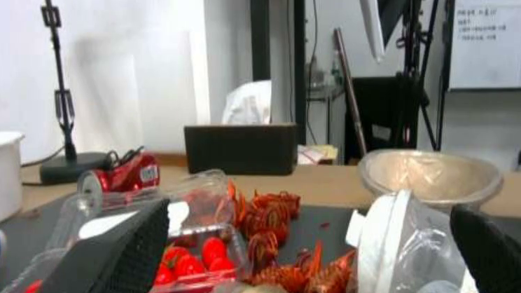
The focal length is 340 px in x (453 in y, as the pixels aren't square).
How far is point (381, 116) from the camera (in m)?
2.593
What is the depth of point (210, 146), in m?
0.713
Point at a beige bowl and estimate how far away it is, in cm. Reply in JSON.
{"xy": [443, 181], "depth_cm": 46.6}
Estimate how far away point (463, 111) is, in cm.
249.5
